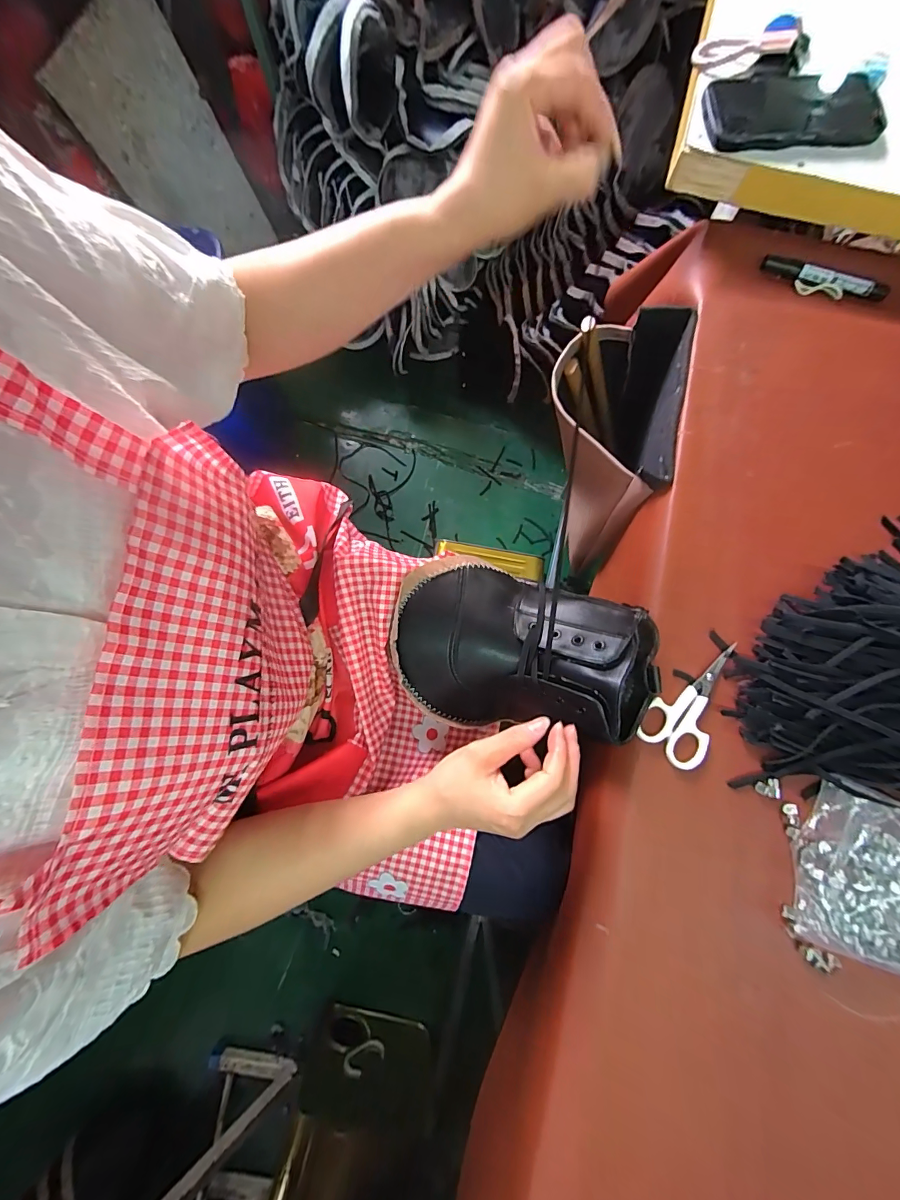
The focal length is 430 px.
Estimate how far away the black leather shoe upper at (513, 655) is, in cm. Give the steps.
Opposite edges: (394, 642), (659, 675)
Actual size parallel to the image plane ≈ 24.9 cm
Apparent size = √((659 − 394)² + (675 − 642)²) = 267 px
Distance = focal length × actual size / apparent size = 430 × 24.9 / 267 = 40.1 cm
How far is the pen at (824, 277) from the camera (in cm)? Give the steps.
Opposite edges: (759, 264), (885, 298)
Actual size parallel to the image plane ≈ 14.4 cm
Apparent size = √((885 − 759)² + (298 − 264)²) = 131 px
Distance = focal length × actual size / apparent size = 430 × 14.4 / 131 = 47.3 cm
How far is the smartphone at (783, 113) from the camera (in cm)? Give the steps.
Opposite edges: (702, 115), (883, 106)
Actual size parallel to the image plane ≈ 17.8 cm
Apparent size = √((883 − 702)² + (115 − 106)²) = 181 px
Distance = focal length × actual size / apparent size = 430 × 17.8 / 181 = 42.3 cm
